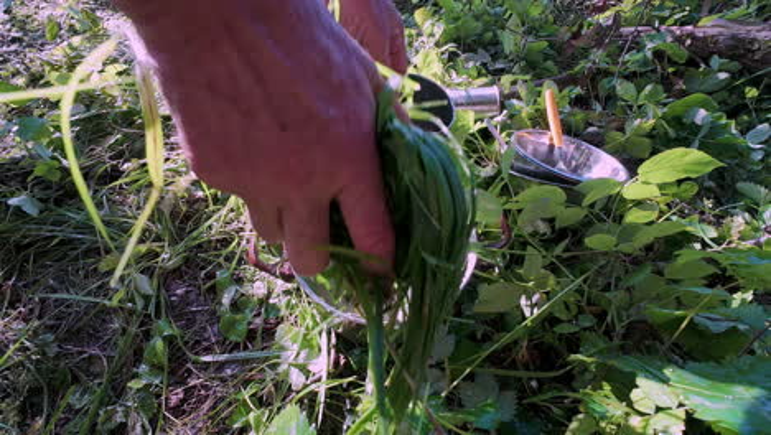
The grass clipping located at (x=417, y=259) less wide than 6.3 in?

yes

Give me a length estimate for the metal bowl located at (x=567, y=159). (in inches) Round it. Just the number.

6

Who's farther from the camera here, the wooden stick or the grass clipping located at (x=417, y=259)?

wooden stick

